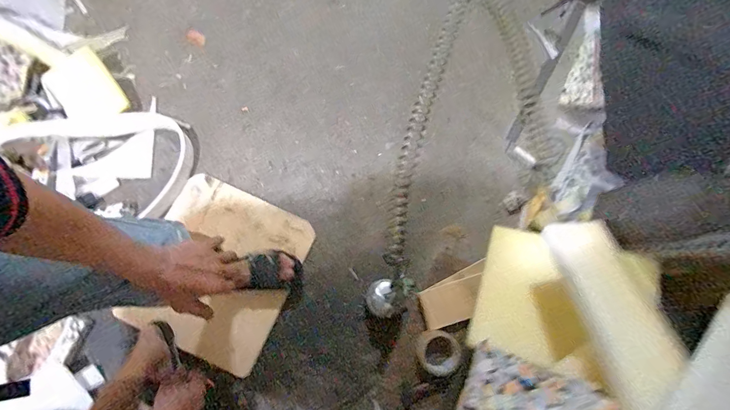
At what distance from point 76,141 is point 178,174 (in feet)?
0.990

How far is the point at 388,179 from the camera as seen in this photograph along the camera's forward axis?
1.131 metres

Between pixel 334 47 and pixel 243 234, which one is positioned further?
pixel 334 47

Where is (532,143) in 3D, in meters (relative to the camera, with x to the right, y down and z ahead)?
(0.546, -0.202, 1.176)

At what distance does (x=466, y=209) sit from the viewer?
113.2 centimetres

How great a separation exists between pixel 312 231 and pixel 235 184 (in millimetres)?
285

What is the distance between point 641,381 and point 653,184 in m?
0.509

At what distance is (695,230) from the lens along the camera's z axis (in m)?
0.689

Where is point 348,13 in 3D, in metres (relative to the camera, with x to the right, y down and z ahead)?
(-0.059, -0.688, 1.295)

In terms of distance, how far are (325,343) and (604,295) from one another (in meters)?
0.724

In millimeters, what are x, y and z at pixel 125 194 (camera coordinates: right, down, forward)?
(-724, -31, 1087)

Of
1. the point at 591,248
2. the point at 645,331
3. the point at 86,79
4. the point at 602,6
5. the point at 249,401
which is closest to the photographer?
the point at 645,331

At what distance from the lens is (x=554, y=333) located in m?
0.618

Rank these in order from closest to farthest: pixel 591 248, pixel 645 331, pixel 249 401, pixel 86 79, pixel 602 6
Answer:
pixel 645 331
pixel 591 248
pixel 249 401
pixel 86 79
pixel 602 6

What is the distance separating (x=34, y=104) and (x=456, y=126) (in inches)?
50.34

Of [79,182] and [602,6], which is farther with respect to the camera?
[602,6]

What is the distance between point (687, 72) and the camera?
1.042m

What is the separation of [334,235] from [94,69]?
923 mm

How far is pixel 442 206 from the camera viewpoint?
3.708ft

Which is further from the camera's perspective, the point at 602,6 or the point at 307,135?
the point at 602,6

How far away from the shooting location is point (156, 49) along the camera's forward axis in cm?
122.5

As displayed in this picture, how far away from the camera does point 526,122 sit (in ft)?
3.907

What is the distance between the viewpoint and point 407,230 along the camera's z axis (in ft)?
3.585
